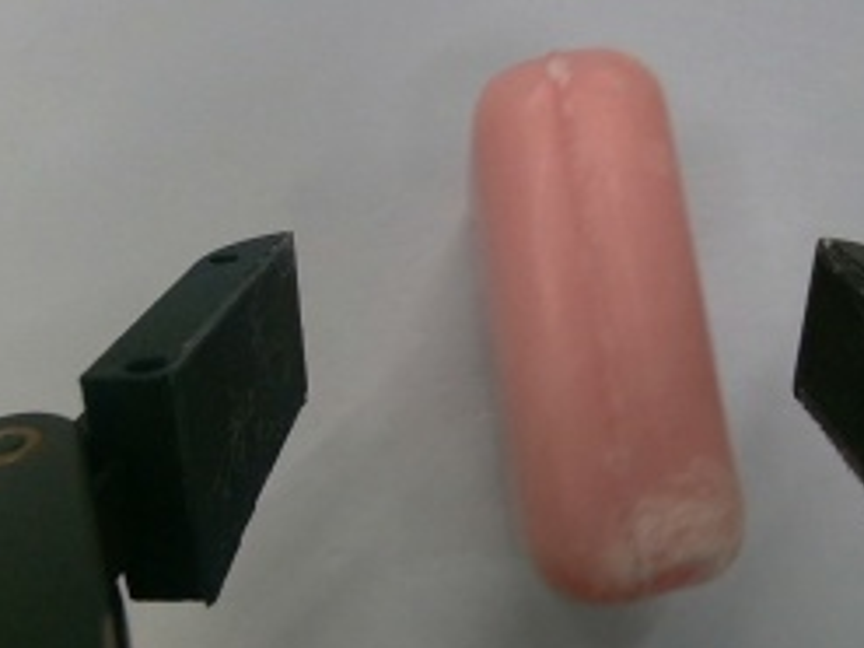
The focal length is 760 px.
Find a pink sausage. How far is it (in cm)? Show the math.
Position in the image: (620, 450)
Opposite edges: (544, 56), (647, 592)
Apparent size = √((647 − 544)² + (592 − 56)²) = 546 px
Actual size ≈ 7.5 cm
Distance = focal length × actual size / apparent size = 760 × 7.5 / 546 = 10.4 cm
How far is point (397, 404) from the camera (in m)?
0.15
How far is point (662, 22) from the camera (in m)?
0.17
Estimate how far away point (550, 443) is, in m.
0.10
